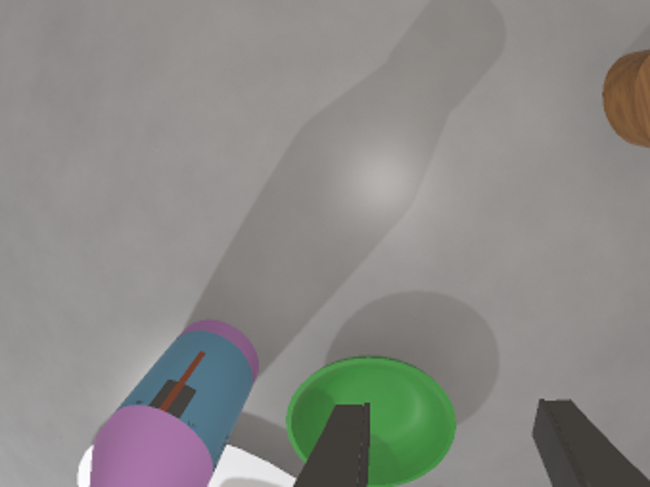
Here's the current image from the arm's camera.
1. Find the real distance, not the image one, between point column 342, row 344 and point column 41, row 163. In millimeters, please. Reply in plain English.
Looks like 214 millimetres.
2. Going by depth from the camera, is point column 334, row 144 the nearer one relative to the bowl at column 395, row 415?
Yes.
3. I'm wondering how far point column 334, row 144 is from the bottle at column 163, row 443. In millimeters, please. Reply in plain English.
Straight line: 157 millimetres.
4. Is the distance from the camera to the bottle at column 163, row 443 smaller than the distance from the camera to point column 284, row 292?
Yes.
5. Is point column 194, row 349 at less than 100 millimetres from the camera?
No.
